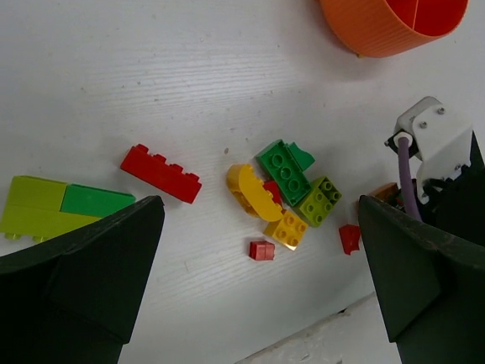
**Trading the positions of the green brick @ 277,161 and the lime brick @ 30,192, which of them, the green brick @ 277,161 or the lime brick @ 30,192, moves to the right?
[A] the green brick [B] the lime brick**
B

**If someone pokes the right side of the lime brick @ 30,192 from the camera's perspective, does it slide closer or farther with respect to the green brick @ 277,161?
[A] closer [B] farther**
B

